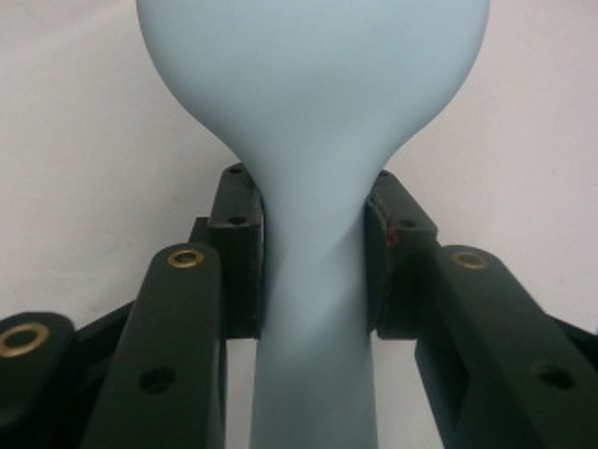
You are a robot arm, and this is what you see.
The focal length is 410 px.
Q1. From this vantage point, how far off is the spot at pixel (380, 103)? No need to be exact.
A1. I'd say 78 millimetres.

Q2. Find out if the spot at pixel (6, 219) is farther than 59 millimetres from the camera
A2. Yes

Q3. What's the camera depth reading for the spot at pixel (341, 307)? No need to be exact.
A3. It's about 91 millimetres away.

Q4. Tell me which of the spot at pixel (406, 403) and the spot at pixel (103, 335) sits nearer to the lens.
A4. The spot at pixel (103, 335) is the nearer one.

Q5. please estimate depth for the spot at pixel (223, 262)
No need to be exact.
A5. I'd estimate 82 millimetres.

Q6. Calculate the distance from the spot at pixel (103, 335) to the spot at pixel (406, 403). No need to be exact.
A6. About 108 millimetres, straight-line.

